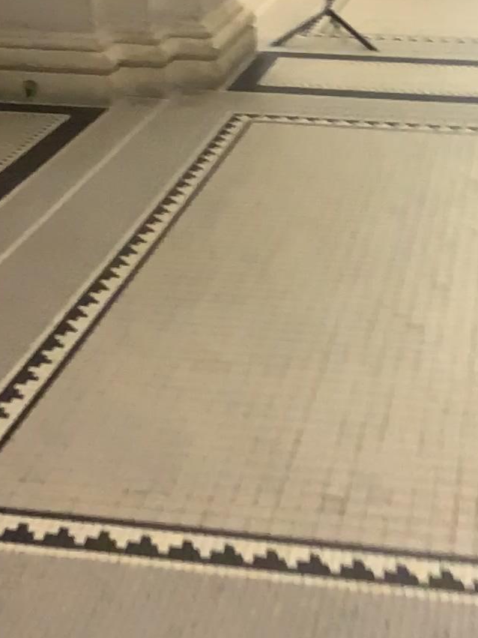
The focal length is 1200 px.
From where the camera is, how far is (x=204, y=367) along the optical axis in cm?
292

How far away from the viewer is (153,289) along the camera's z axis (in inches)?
131

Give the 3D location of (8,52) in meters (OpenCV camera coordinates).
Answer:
(-0.96, -1.10, 4.98)

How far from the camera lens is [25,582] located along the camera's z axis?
225 centimetres

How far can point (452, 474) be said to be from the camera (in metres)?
2.50

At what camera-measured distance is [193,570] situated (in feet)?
7.45

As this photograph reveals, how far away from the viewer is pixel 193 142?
14.4ft

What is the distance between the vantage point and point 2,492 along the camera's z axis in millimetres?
2498

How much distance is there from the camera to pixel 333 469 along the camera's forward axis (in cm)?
253

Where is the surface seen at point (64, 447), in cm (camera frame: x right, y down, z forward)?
(-37, 27, 264)

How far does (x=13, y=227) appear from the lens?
371cm

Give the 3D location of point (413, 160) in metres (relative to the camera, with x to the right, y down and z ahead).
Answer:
(0.62, -0.56, 4.22)
